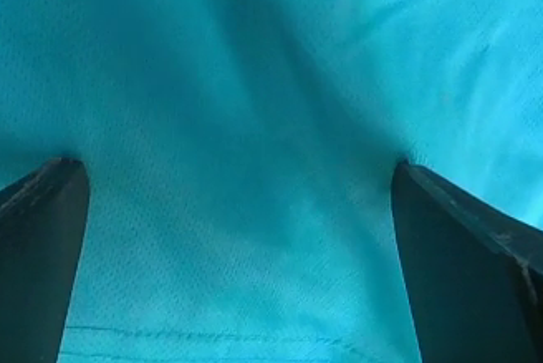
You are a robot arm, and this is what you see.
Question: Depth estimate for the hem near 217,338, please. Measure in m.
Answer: Estimated at 0.175 m.

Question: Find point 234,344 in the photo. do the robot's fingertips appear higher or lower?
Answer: The robot's fingertips are higher in the photo.

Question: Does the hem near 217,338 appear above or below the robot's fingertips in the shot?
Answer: In the shot, the hem near 217,338 is below the robot's fingertips.

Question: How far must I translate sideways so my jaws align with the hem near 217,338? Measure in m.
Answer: It comes to 0.006 m left.

